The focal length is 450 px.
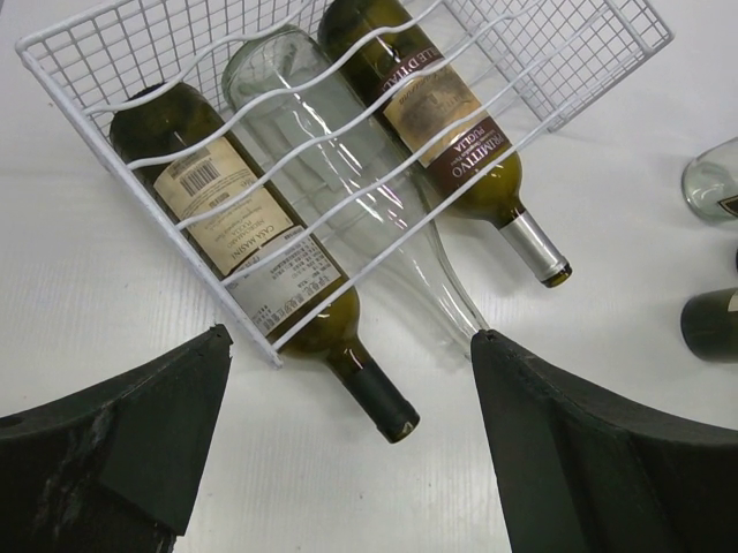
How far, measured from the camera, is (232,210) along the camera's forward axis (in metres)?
0.286

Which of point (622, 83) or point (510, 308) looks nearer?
point (510, 308)

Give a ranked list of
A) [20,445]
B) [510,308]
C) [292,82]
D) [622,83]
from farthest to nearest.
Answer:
[622,83], [510,308], [292,82], [20,445]

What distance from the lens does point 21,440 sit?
0.208 feet

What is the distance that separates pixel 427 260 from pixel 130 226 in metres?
0.231

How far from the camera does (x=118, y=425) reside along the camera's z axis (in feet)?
0.271

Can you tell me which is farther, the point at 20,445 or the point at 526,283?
the point at 526,283

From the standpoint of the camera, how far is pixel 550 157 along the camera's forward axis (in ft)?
1.503

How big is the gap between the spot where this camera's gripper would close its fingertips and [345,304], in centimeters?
15.3

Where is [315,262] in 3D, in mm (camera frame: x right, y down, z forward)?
(-37, -13, 296)

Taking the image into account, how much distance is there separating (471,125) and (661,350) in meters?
0.305

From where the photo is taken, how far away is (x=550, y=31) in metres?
0.486

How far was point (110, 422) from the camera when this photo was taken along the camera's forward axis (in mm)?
80

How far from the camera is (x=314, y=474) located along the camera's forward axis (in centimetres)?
34.8

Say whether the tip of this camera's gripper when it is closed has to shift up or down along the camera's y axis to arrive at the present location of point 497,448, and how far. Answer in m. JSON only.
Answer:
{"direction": "down", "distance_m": 0.027}

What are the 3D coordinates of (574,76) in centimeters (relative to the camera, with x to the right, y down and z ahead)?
(22.0, -22.3, 48.5)

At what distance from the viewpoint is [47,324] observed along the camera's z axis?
0.322 meters

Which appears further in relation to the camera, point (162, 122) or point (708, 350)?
point (708, 350)

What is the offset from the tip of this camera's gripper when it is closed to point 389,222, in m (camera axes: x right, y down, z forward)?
(0.019, -0.062, 0.181)

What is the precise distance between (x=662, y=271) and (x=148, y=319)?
49.1 cm

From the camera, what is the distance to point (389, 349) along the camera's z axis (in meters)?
0.380

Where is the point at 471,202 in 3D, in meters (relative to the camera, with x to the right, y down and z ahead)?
(0.079, -0.064, 0.362)

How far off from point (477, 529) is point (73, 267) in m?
0.380

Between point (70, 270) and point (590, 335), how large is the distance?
1.475 feet

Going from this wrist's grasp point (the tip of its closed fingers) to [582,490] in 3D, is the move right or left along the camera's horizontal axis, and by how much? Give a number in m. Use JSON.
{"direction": "right", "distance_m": 0.042}

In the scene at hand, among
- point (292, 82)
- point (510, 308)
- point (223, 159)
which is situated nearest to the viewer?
point (223, 159)

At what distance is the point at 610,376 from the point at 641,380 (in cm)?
3.6
